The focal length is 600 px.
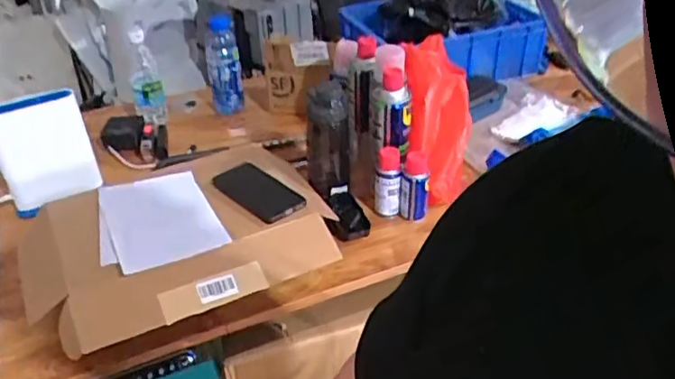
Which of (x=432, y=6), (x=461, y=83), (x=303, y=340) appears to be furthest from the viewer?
(x=432, y=6)

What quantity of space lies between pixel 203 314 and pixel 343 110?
0.405 metres

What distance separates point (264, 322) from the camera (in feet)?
3.006

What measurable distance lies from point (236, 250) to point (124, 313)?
16.6 centimetres

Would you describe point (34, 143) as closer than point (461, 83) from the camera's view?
Yes

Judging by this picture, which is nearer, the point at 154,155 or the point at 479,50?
the point at 154,155

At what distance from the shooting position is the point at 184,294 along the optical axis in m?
0.799

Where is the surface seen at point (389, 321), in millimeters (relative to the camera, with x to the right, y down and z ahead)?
(31, 78, 358)

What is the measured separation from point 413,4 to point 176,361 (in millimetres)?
953

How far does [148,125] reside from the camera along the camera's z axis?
118.9 centimetres

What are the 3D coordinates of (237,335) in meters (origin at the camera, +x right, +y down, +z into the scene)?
(-0.154, 0.225, 0.935)

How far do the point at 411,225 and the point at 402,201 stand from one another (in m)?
0.043

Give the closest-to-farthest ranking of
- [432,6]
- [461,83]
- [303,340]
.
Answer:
[303,340]
[461,83]
[432,6]

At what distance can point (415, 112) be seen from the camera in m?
1.007

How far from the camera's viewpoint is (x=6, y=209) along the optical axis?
39.94 inches

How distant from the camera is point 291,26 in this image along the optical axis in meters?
2.075

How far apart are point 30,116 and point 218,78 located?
1.356 ft

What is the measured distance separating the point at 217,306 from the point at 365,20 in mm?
837

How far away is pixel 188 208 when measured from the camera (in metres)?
0.954

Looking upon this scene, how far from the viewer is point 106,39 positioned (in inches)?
68.96

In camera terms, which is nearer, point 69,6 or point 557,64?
point 557,64

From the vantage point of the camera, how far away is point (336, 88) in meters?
0.983

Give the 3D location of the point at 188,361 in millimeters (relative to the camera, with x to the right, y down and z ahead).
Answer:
(-216, 249, 874)
